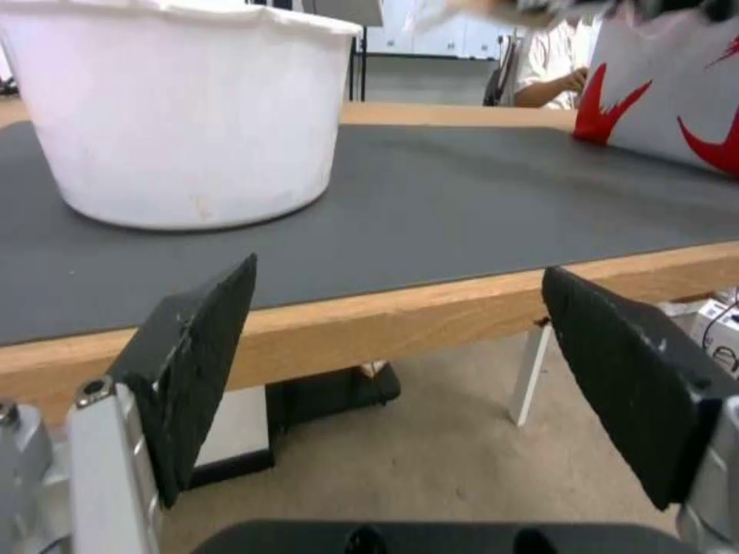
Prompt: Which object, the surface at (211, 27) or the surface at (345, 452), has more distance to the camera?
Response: Measured from the camera, the farther of the surface at (211, 27) and the surface at (345, 452) is the surface at (345, 452).

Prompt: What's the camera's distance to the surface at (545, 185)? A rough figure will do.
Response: From the lens, the surface at (545, 185) is about 398 mm away.

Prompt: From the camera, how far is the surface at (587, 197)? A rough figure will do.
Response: Measured from the camera, the surface at (587, 197) is 375 mm away.

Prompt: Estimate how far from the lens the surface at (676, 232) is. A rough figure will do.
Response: Measured from the camera, the surface at (676, 232) is 321 mm away.

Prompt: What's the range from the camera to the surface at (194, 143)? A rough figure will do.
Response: Looking through the camera, the surface at (194, 143) is about 229 mm away.

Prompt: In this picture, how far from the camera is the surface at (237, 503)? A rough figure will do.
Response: The distance between the camera and the surface at (237, 503) comes out to 1001 mm.

